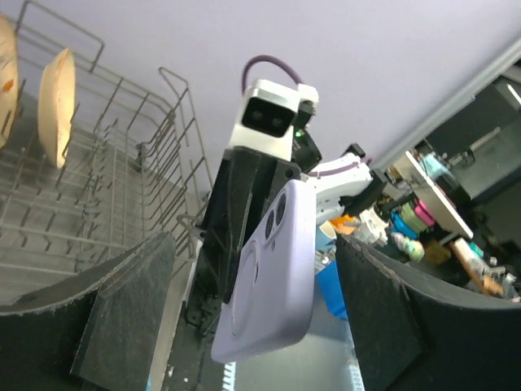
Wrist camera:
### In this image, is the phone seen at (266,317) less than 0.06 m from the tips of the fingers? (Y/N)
Y

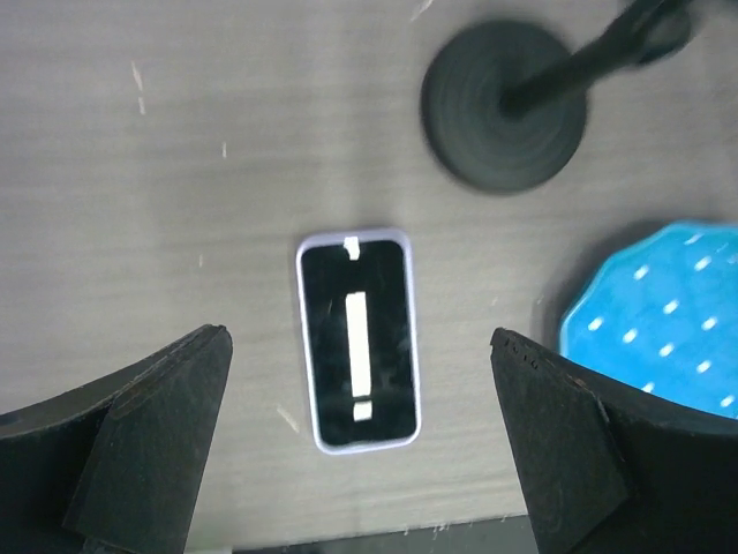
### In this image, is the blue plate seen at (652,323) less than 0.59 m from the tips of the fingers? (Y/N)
Y

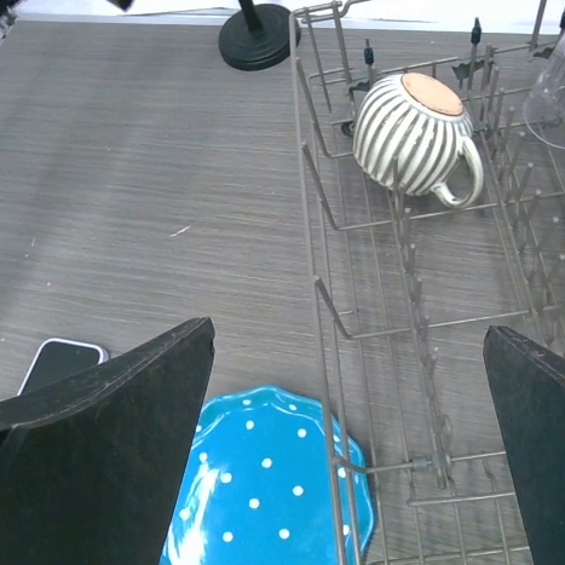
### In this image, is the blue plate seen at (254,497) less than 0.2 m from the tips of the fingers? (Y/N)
N

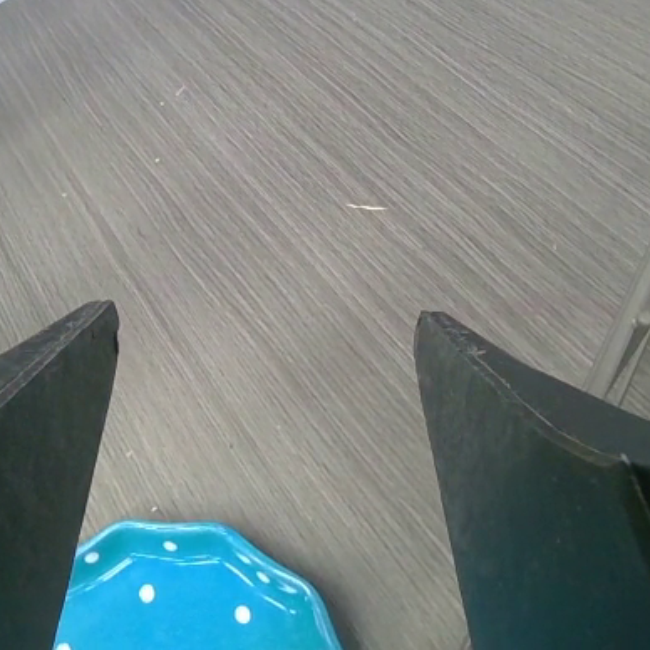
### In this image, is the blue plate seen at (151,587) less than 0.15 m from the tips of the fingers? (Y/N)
N

